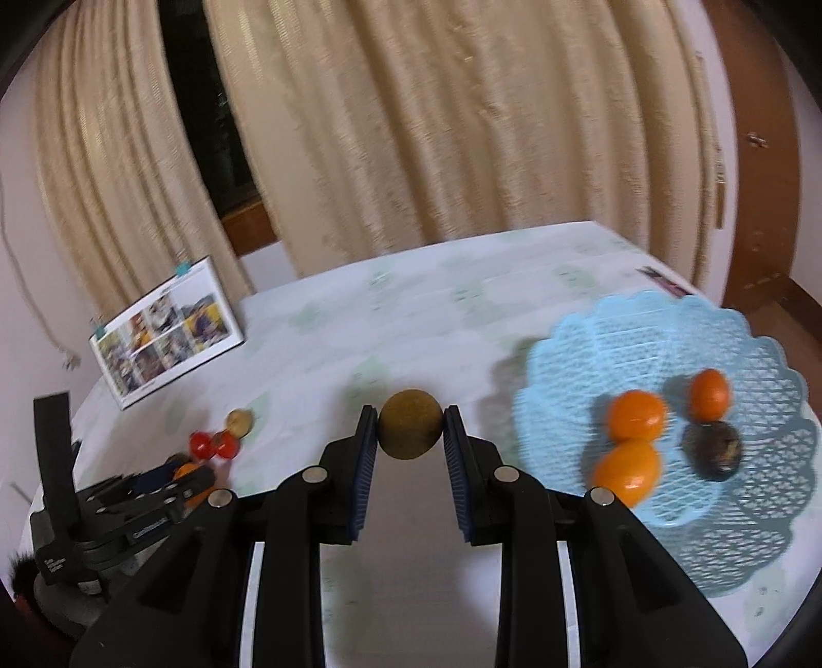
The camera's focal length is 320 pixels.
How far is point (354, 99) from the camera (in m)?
0.53
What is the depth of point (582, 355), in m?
0.20
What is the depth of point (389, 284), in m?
0.44
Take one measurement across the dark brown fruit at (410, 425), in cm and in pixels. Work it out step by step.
Physical size ≈ 2.8 cm
Edges: (410, 389), (410, 459)
Size in pixels = 459 - 389 = 70 px
